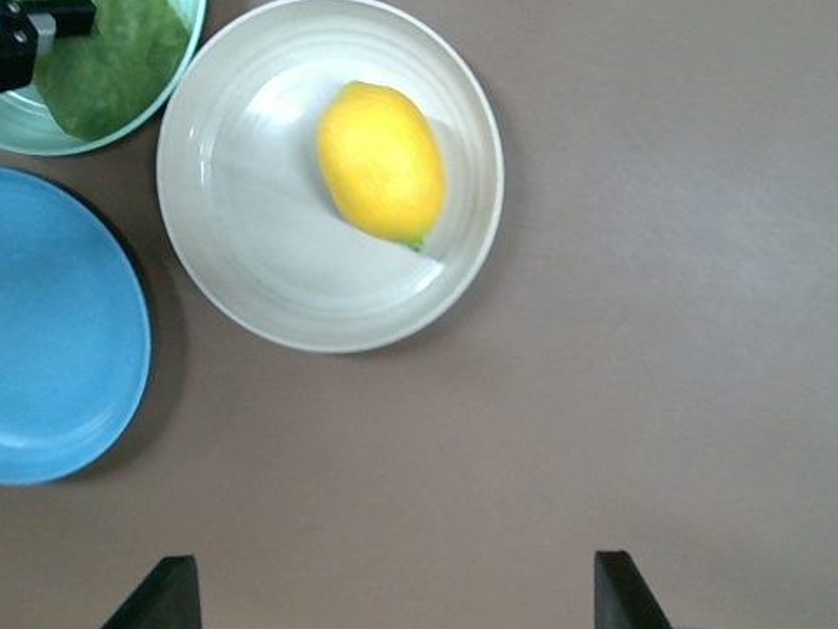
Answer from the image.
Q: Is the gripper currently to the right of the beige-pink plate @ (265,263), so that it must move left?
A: yes
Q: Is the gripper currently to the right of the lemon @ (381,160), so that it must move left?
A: yes
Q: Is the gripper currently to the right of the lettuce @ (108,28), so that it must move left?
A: yes
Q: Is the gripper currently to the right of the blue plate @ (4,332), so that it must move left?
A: yes
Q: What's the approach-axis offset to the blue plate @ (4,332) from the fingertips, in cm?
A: About 27.3 cm along the axis.
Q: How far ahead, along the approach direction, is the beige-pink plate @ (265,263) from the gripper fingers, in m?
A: Roughly 0.256 m.
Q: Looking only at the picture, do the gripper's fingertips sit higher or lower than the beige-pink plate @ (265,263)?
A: In the picture, the gripper's fingertips appear lower than the beige-pink plate @ (265,263).
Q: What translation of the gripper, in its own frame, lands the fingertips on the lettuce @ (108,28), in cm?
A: Measured from the fingertips in the gripper frame, the lettuce @ (108,28) lies 17.8 cm to the left, 19.9 cm up and 24.5 cm forward.
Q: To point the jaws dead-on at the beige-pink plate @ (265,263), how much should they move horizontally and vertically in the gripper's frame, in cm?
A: Go 9.4 cm to the left and 6.4 cm up.
